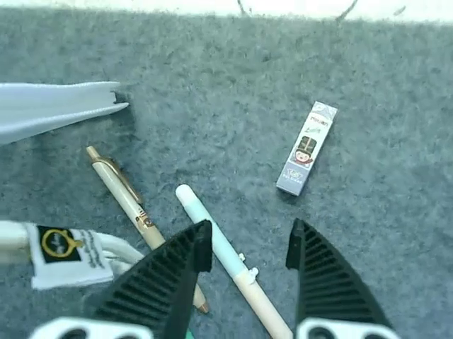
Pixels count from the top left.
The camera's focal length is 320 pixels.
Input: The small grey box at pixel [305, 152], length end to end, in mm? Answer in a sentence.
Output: Based on the photo, the length of the small grey box at pixel [305, 152] is estimated at 61 mm.
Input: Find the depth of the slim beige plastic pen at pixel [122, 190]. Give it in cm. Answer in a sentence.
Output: Along the camera's viewing axis, the slim beige plastic pen at pixel [122, 190] is 22.7 cm out.
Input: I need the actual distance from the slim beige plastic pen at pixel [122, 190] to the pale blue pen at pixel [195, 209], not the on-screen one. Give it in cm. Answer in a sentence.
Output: The real-world distance between the slim beige plastic pen at pixel [122, 190] and the pale blue pen at pixel [195, 209] is approximately 5.6 cm.
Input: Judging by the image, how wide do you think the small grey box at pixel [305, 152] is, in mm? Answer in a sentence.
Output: The estimated width of the small grey box at pixel [305, 152] is 16 mm.
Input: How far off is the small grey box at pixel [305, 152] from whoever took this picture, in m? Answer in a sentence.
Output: In camera coordinates, the small grey box at pixel [305, 152] has a depth of 0.201 m.
